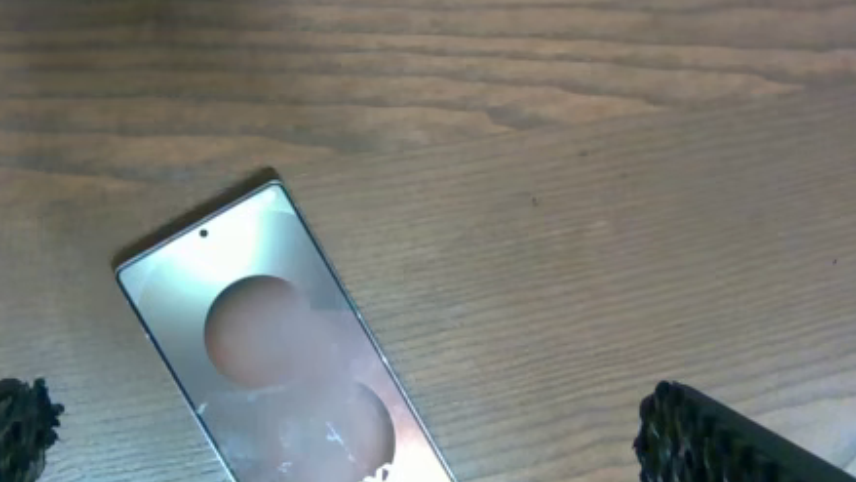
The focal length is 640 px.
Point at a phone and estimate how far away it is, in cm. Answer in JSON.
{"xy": [252, 321], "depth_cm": 25.6}
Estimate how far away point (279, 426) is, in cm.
25.8
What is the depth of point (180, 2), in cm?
27.3
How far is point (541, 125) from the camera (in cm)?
31.5
